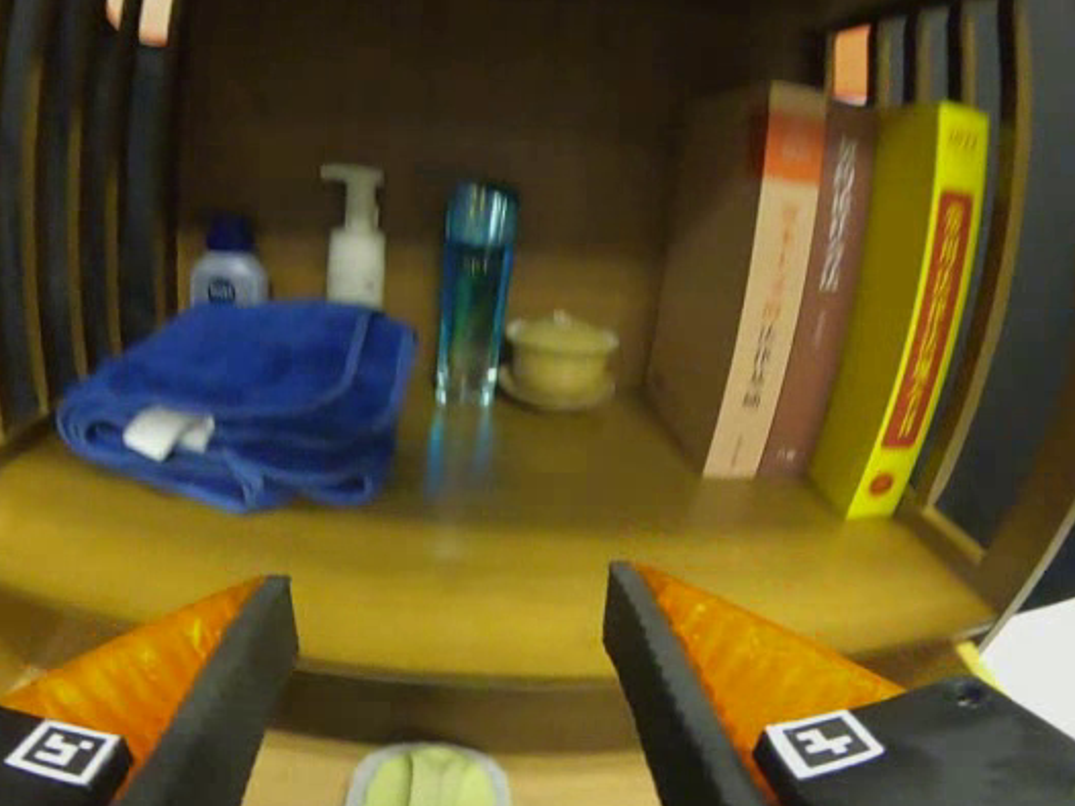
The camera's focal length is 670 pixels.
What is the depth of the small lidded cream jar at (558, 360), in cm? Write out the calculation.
True size ~ 7.8 cm
Endpoints: (508, 358), (614, 363)
Apparent size = sqrt((614 - 508)**2 + (363 - 358)**2) = 106 px
Distance = focal length * true size / apparent size = 670 * 7.8 / 106 = 49.3 cm
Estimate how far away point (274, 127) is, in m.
0.518
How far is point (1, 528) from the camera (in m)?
0.265
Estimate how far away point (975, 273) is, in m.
0.288
